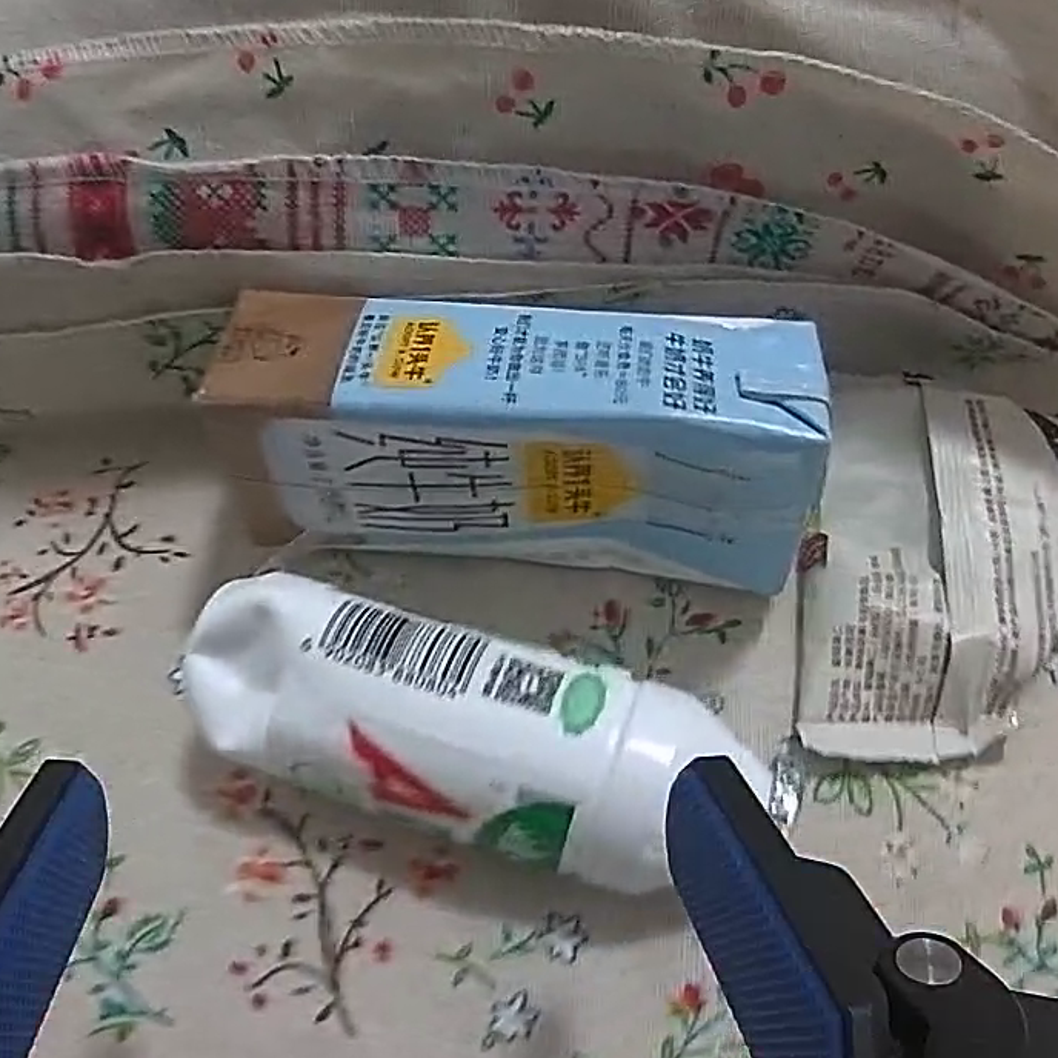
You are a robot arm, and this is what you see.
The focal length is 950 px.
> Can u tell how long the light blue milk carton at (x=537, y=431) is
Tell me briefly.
10.4 centimeters end to end.
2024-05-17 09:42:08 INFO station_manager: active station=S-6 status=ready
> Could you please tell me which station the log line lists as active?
S-6
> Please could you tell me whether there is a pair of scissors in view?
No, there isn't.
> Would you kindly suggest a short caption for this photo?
Gripper over packaging on floral fabric
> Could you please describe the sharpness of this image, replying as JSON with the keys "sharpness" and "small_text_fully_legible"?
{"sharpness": "somewhat soft", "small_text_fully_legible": false}
